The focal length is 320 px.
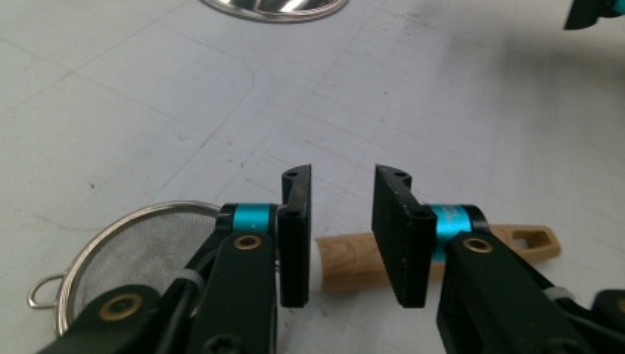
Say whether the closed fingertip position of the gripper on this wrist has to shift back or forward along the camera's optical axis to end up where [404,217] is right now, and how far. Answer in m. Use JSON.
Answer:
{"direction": "back", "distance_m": 0.039}

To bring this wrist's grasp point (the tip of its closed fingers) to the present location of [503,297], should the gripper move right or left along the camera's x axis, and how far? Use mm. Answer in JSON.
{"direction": "right", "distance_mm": 22}

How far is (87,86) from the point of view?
187 mm

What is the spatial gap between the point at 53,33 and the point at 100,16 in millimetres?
34

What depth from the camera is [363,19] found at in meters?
0.280

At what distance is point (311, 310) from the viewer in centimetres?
12.6

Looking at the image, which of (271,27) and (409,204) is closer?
(409,204)

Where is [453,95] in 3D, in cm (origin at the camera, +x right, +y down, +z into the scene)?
(10.2, -5.8, 22.8)

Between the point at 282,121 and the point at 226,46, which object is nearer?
the point at 282,121

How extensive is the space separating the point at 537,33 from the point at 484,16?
0.052 metres

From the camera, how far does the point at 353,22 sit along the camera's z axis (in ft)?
0.902

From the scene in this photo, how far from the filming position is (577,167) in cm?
19.8

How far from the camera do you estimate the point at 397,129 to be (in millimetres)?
198

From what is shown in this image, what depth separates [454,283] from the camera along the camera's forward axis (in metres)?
0.066

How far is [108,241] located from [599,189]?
264mm

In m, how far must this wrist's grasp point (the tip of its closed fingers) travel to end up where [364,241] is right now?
0.029

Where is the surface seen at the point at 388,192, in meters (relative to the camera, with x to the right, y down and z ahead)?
(0.021, 0.004, 0.086)

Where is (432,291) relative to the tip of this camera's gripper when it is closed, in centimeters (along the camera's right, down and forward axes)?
(3.8, 3.9, 1.5)

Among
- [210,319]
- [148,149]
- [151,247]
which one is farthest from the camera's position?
[148,149]

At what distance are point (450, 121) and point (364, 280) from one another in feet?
0.439

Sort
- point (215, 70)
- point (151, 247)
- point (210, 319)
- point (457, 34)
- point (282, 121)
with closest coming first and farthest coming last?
point (210, 319)
point (151, 247)
point (282, 121)
point (215, 70)
point (457, 34)

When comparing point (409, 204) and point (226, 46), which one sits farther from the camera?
point (226, 46)

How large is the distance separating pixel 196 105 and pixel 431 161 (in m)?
0.141

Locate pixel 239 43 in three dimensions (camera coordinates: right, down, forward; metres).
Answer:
(-0.053, -0.098, 0.234)

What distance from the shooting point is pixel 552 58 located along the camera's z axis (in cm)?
28.1

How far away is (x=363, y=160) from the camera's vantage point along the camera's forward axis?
0.587ft

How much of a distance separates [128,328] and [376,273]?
9.4 cm
